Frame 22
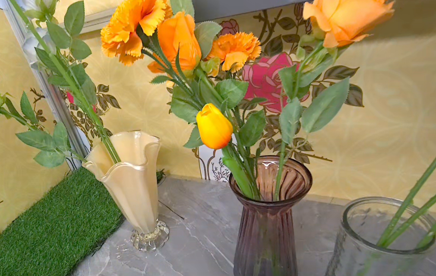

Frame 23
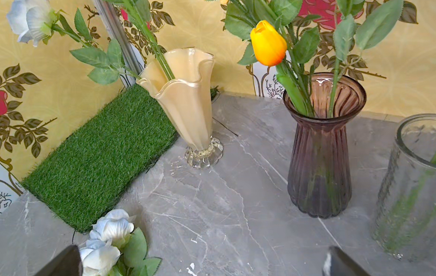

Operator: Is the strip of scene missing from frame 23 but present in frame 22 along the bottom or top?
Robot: Top.
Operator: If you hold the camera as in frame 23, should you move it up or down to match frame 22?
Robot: Up.
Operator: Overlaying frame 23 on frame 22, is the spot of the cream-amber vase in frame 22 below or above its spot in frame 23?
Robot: Below.
